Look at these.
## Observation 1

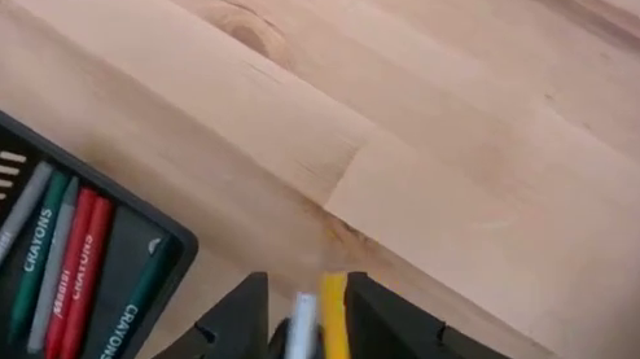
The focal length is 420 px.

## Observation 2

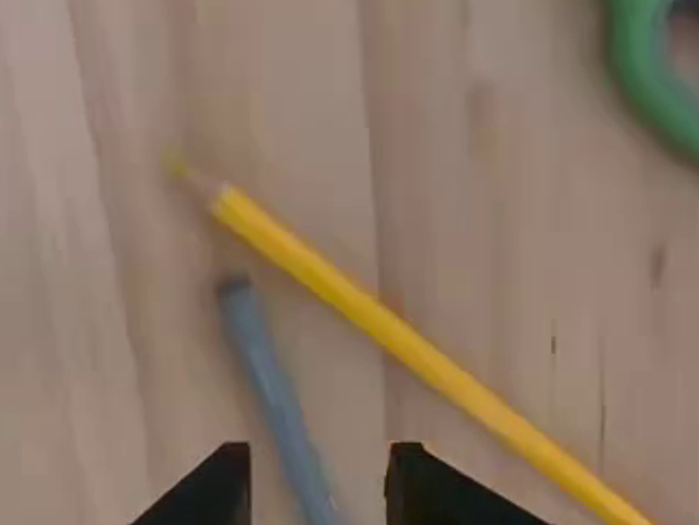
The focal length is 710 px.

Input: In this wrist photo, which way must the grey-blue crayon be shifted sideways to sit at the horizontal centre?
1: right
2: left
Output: 1
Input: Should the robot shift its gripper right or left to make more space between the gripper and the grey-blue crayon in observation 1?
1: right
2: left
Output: 1
